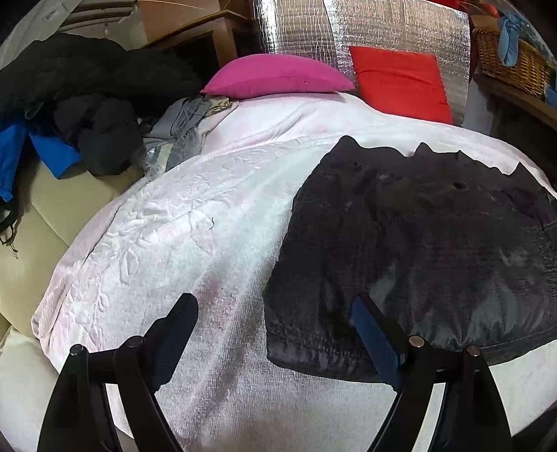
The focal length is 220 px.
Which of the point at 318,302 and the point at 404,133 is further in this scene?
the point at 404,133

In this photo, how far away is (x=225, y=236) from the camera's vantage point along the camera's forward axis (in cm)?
25.4

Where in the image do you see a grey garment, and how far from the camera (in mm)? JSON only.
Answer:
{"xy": [180, 128], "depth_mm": 453}

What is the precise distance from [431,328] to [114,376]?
0.160m

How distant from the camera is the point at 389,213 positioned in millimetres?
171

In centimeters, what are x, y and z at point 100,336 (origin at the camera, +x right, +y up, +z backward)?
(-21.5, -13.0, -17.9)

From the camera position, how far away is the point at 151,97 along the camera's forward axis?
1.299 feet

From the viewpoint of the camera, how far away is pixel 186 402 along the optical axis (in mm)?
128

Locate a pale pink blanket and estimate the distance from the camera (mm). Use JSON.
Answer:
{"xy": [164, 240], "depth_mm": 269}

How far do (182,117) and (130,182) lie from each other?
0.658 ft

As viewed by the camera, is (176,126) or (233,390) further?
(176,126)

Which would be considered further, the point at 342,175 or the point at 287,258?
the point at 342,175

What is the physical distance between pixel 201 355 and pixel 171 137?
460 mm

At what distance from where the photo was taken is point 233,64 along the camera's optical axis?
0.498m

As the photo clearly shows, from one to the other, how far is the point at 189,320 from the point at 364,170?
0.220m

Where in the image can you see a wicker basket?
[528,69]

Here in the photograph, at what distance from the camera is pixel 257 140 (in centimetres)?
51.2

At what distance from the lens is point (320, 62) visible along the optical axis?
0.516 meters

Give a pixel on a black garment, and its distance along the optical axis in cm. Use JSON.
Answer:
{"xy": [419, 240], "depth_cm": 14.5}

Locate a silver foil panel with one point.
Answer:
(384, 23)

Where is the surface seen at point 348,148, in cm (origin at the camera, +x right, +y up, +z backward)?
(9.8, 10.9, -28.7)

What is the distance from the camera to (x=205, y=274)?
0.218 metres

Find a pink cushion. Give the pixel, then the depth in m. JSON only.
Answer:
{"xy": [277, 77], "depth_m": 0.479}
